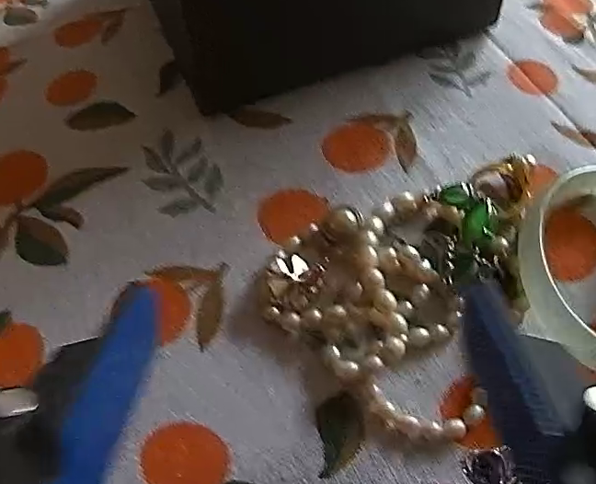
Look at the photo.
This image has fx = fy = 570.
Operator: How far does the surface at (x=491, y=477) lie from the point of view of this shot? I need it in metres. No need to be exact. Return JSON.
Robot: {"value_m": 0.11}
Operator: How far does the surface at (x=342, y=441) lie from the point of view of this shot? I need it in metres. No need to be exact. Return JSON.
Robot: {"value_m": 0.13}
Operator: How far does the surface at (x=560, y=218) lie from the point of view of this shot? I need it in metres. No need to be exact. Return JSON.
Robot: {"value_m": 0.16}
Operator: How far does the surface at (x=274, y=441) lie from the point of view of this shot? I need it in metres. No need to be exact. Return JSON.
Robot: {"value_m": 0.13}
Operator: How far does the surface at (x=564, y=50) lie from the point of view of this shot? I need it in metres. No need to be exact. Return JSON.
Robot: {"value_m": 0.21}
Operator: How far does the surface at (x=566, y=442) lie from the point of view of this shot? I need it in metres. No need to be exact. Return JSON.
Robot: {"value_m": 0.07}
